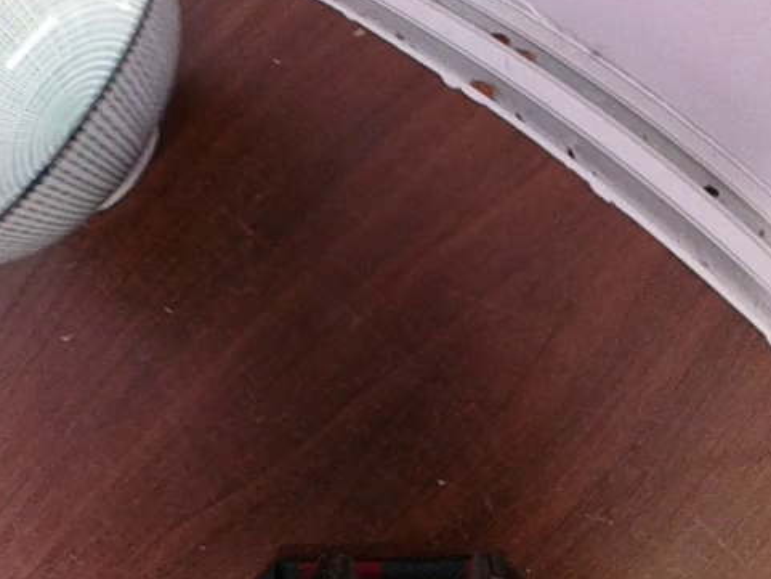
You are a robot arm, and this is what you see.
How much space is there between your fingertips and the white bowl at <29, 93>? Answer in centimeters. Reply in plain English.
My estimate: 18.2 cm.

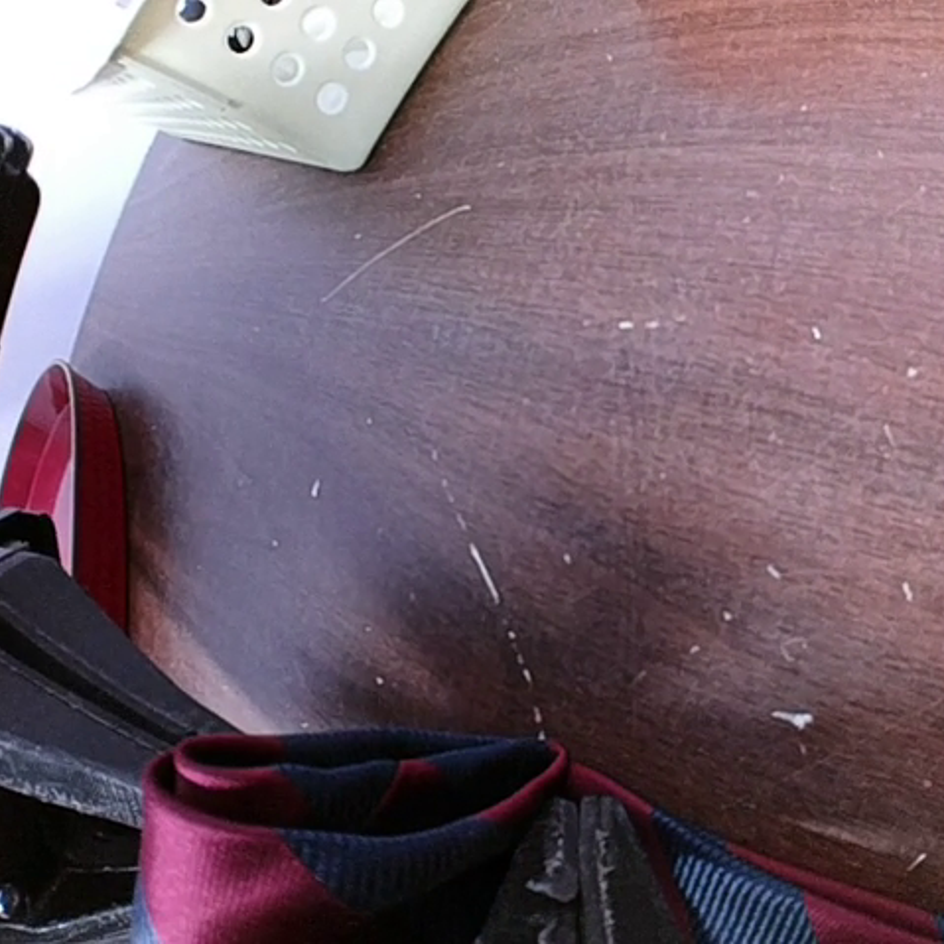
How much space is there between your fingertips and the striped fabric at <269, 876>? Answer in centimeters. Reply in plain English.
My estimate: 5.2 cm.

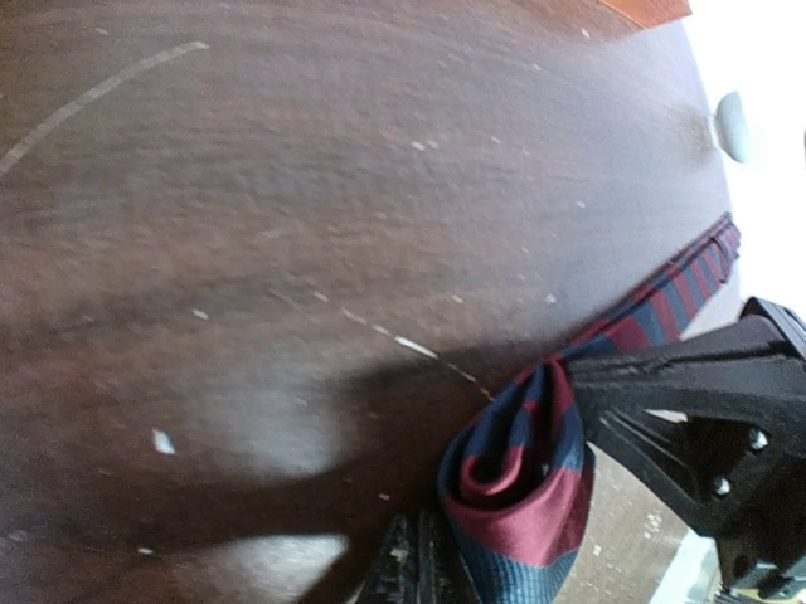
How much space is there between your fingertips and the striped fabric at <516, 472>? Answer in centimeters. Reply in plain English.
My estimate: 2.9 cm.

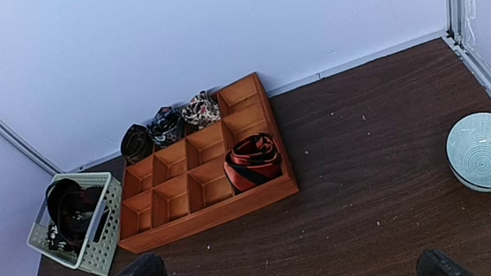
How much space is there between your fingertips and the white bowl at <487, 145>? Answer in centimeters. Reply in plain English.
My estimate: 37.8 cm.

